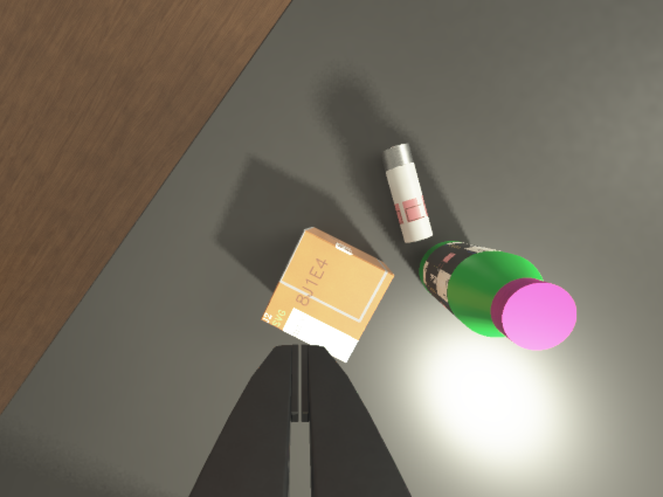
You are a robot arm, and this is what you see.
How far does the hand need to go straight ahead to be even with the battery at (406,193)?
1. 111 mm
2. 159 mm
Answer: 2
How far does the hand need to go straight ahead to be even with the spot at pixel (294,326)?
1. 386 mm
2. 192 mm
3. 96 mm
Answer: 3
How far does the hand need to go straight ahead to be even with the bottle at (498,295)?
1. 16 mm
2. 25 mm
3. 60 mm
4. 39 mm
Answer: 4
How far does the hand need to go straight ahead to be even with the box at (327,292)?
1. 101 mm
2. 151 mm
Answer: 1
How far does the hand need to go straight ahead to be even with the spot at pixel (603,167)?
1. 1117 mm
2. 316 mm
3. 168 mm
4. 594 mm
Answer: 3
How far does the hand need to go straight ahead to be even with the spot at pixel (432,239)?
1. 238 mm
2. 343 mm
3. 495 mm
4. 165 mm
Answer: 4
